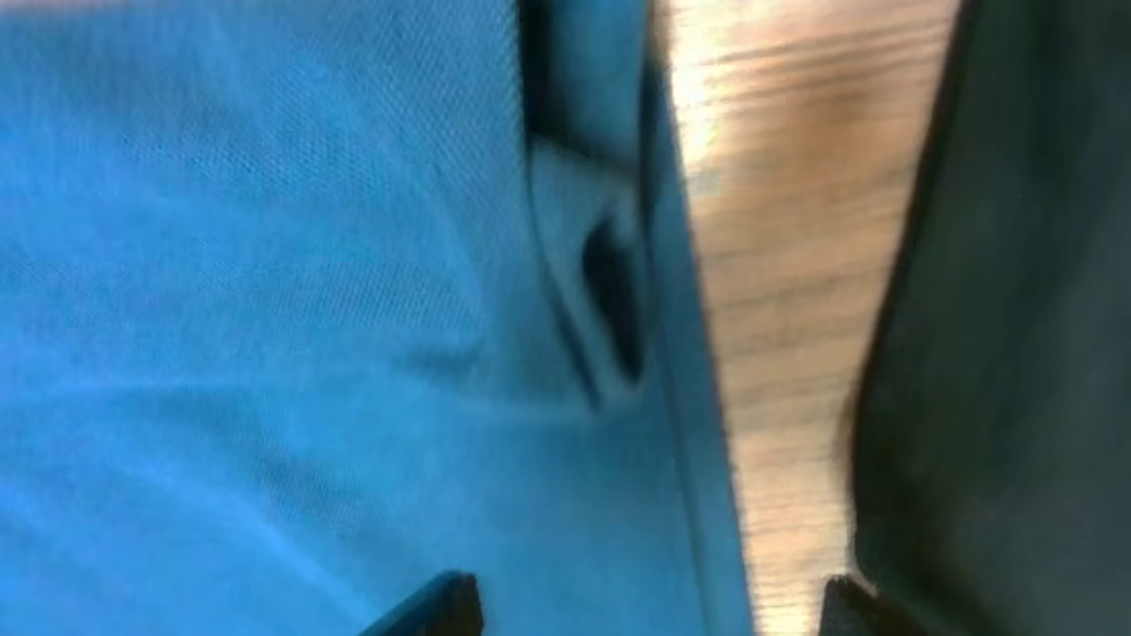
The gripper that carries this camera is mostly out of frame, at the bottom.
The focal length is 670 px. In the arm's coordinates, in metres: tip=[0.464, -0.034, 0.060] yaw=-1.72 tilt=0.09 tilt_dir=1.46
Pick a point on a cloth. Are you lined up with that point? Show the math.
Cloth: pixel (1084, 430)
Spot straight below the gripper: (674, 407)
Offset right in the image: about 0.083 m
Offset up in the image: about 0.004 m
Image right, in the arm's axes = (cos(yaw), sin(yaw)) = (cos(-1.72), sin(-1.72)) = (-0.149, -0.989)
Image up, in the arm's axes = (-sin(yaw), cos(yaw)) = (0.989, -0.149)
Move = offset right * image right + offset up * image up = 0.083 * (-0.149, -0.989) + 0.004 * (0.989, -0.149) = (-0.008, -0.083) m
New position = tip + move = (0.464, -0.034) + (-0.008, -0.083) = (0.456, -0.117) m
Distance to move = sqrt((-0.008)^2 + (-0.083)^2) = 0.083 m
Lined up (within 0.02 m)? 0.083 >= 0.02, so no
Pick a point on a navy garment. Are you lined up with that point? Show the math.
Navy garment: pixel (356, 379)
Spot straight below the gripper: (674, 407)
Offset right in the image: about -0.075 m
Offset up in the image: about 0.003 m
Image right, in the arm's axes = (cos(yaw), sin(yaw)) = (cos(-1.72), sin(-1.72)) = (-0.149, -0.989)
Image up, in the arm's axes = (-sin(yaw), cos(yaw)) = (0.989, -0.149)
Move = offset right * image right + offset up * image up = -0.075 * (-0.149, -0.989) + 0.003 * (0.989, -0.149) = (0.014, 0.074) m
New position = tip + move = (0.464, -0.034) + (0.014, 0.074) = (0.478, 0.040) m
Distance to move = sqrt(0.014^2 + 0.074^2) = 0.075 m
Lined up (within 0.02 m)? 0.075 >= 0.02, so no
